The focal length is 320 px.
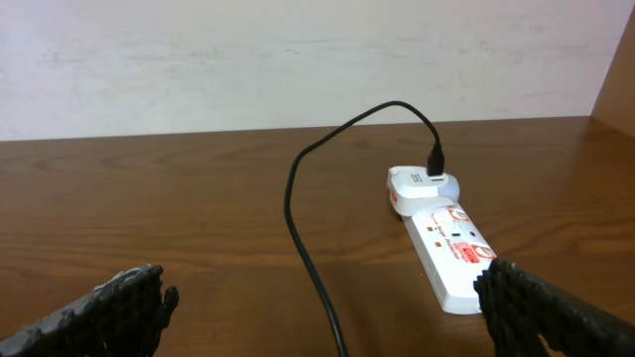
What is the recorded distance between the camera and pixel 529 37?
0.548 metres

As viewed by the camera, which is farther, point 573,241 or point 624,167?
point 624,167

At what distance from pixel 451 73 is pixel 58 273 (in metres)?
0.640

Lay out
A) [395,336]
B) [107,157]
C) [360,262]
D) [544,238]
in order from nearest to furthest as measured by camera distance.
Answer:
1. [395,336]
2. [360,262]
3. [544,238]
4. [107,157]

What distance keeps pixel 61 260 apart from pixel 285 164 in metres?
0.302

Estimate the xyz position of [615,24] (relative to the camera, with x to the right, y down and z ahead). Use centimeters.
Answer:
(50.8, -25.7, 54.0)

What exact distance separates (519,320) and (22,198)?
0.615 m

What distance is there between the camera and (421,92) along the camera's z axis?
59.4 centimetres

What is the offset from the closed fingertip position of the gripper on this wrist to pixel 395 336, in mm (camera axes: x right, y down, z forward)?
(64, 92, 158)

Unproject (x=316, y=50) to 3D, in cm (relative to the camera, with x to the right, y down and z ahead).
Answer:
(0.3, -21.8, 55.2)

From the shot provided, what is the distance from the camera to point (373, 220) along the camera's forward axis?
0.375 metres

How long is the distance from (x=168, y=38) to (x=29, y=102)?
0.964 ft

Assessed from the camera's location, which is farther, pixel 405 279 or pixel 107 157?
pixel 107 157

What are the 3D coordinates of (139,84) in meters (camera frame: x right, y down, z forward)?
(-0.313, -0.165, 0.572)

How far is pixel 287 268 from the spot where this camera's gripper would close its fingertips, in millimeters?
234

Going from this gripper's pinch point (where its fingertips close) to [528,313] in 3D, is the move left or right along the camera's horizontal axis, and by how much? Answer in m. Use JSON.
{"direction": "right", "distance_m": 0.052}

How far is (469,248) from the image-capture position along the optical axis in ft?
0.983

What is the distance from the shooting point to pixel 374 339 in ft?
0.825

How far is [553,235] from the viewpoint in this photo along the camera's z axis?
34.9cm

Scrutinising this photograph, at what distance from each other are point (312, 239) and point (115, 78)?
475 mm

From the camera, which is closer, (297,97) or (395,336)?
(395,336)

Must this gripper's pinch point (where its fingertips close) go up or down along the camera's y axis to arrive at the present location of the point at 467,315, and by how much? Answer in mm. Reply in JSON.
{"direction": "down", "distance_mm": 81}

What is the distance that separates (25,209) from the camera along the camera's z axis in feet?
1.452

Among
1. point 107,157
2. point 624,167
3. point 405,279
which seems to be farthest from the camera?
point 107,157

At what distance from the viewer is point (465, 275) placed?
0.897 ft

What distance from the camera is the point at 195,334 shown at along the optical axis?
0.864 ft

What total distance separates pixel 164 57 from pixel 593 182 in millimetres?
682
